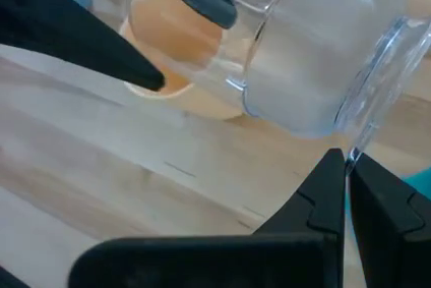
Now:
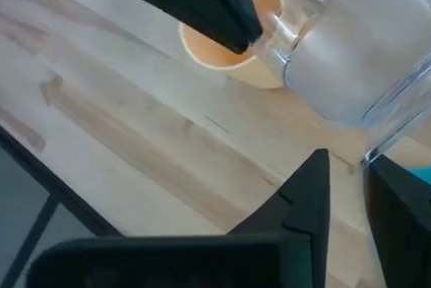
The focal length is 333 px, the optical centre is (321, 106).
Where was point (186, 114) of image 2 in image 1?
[143, 163]
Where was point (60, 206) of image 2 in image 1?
out of view
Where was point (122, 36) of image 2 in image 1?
[67, 91]
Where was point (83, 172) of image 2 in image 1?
[27, 252]
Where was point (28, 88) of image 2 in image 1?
out of view
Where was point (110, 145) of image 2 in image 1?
[58, 213]
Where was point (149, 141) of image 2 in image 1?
[104, 201]
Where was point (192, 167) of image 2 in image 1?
[154, 222]
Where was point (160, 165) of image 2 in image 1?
[117, 226]
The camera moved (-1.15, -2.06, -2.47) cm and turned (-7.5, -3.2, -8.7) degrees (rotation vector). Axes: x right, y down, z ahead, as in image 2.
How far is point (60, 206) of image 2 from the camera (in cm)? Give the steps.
Same point in image 1: out of view, so can't triangulate
Depth by eye ≈ 37.4 cm
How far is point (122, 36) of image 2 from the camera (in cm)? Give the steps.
Same point in image 1: (67, 91)
Lens distortion: small
With the camera's turn undone = (67, 91) rotated by (7.5, 3.2, 8.7) degrees = (98, 12)
Disparity in x = 98 - 122 = -24 px
Pixels from centre = 98 - 321 = -223 px
Depth = (focal length · move right - pixels from centre · move ahead) / disparity = (333 · (-1.15) - (-223) · (-2.47)) / (-24) = (-382.95 - 550.81) / (-24) = -933.76 / (-24) = 38.9 cm
